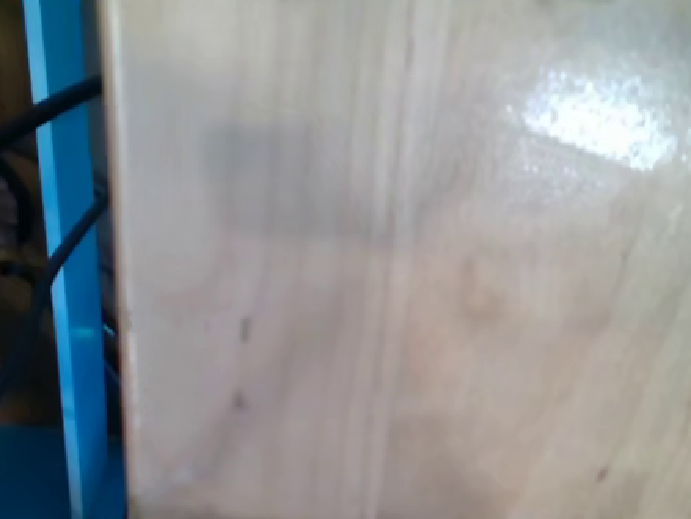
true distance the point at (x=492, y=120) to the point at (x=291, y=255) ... 0.03 m.
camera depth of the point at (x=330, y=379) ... 0.15 m.
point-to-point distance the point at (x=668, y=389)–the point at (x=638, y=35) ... 0.05 m.
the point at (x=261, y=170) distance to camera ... 0.13 m.
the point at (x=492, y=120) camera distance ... 0.12 m.
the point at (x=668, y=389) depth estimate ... 0.15 m.
